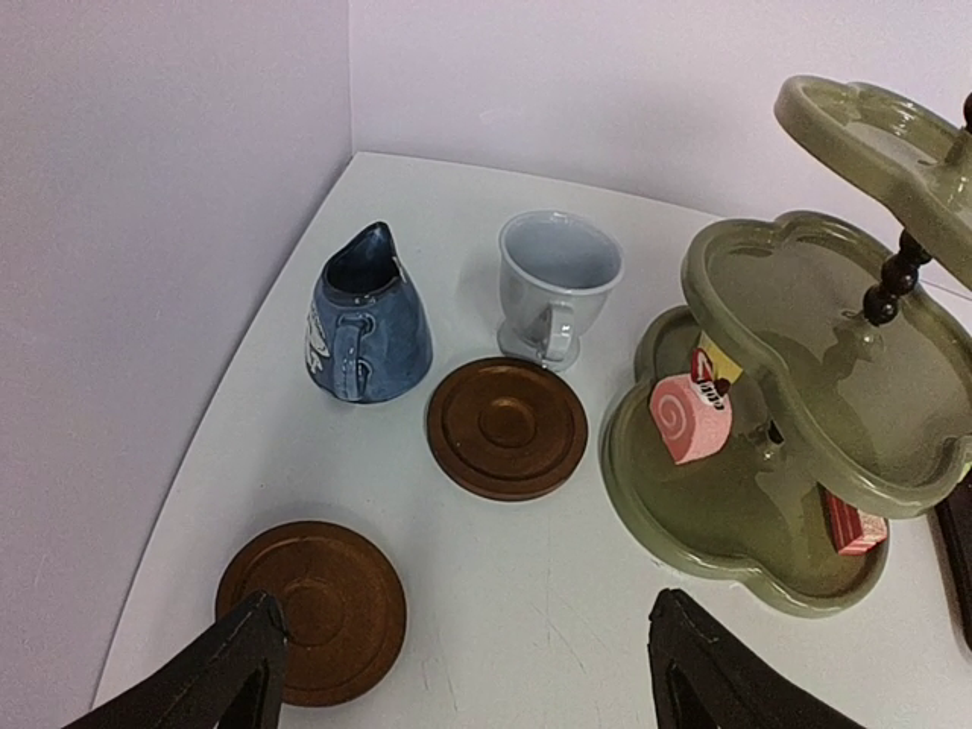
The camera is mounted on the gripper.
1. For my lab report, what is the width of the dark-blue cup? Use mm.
About 85 millimeters.
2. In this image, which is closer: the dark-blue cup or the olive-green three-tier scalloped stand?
The olive-green three-tier scalloped stand.
